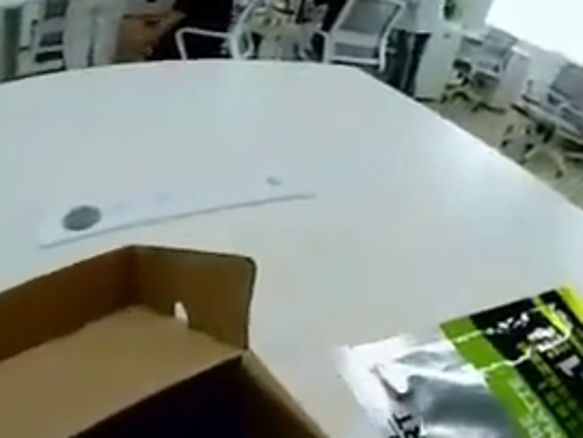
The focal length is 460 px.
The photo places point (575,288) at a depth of 0.42 m.
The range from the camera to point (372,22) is 2.96 m.
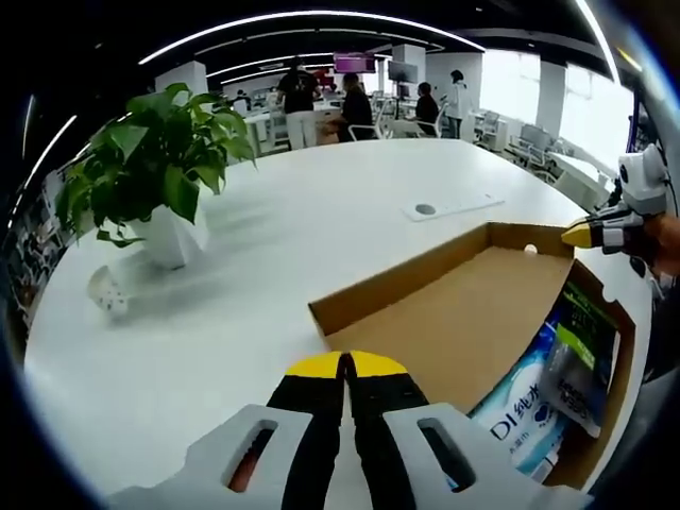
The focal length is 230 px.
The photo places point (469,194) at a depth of 0.47 m.
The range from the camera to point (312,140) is 2.44 m.
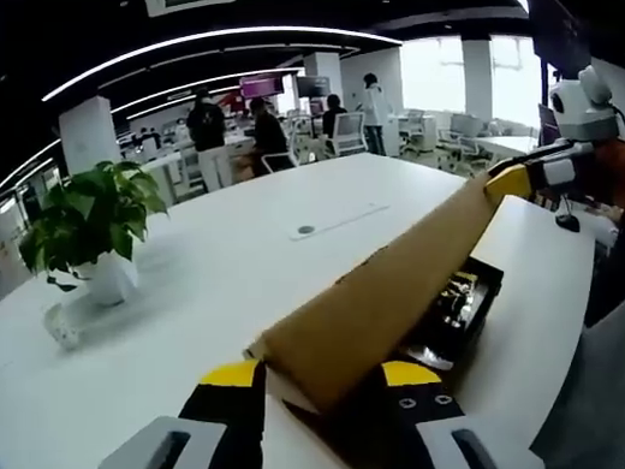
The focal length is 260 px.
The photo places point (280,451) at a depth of 0.19 m.
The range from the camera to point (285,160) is 2.68 m.
